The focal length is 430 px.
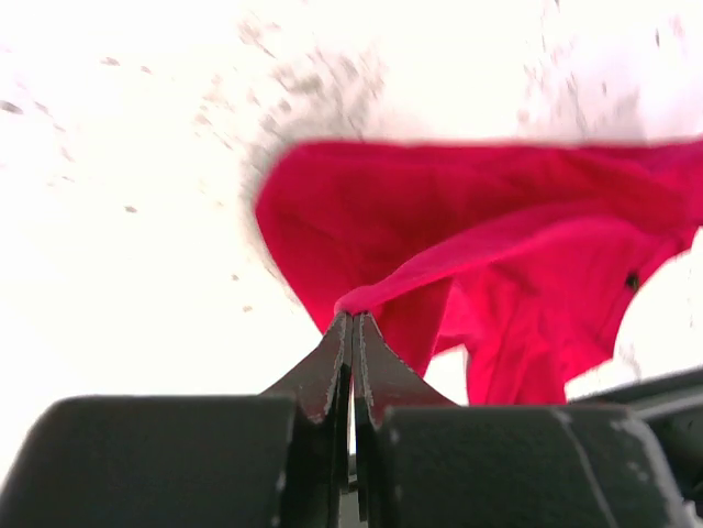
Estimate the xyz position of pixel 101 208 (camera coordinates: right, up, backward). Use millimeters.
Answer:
(-167, 37, -278)

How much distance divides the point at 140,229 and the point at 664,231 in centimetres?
46.9

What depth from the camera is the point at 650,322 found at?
0.472 metres

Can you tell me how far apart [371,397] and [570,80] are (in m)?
0.411

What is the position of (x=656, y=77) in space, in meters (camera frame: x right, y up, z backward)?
(0.295, 0.185, -0.420)

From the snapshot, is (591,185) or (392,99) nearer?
(392,99)

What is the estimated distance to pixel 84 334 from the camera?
28.6 cm

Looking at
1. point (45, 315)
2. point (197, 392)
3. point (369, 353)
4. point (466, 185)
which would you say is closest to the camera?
point (369, 353)

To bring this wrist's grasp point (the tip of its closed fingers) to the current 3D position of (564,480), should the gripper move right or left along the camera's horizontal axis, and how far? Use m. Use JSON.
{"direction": "right", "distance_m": 0.016}

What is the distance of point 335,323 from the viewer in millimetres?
127

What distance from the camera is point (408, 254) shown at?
1.144 ft

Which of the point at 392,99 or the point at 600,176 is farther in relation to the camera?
the point at 600,176

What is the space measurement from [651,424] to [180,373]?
510mm

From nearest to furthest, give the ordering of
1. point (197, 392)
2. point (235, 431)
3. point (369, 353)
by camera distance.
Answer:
1. point (235, 431)
2. point (369, 353)
3. point (197, 392)

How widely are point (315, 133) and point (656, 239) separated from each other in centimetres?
35.3

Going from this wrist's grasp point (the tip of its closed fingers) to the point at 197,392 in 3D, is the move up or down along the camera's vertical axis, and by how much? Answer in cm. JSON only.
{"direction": "down", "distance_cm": 7.5}

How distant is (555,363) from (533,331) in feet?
0.130

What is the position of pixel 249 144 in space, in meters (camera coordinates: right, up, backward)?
(-0.076, 0.085, -0.303)

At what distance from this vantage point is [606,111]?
406mm

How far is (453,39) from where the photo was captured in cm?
34.2

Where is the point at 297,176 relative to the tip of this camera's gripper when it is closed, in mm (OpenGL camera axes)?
(-42, 83, -164)

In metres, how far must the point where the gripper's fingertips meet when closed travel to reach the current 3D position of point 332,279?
0.181

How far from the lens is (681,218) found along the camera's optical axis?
415mm

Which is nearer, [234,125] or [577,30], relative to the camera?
[234,125]

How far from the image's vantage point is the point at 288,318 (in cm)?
33.2

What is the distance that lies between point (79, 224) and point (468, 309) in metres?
0.302

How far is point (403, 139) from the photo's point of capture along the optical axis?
341 millimetres
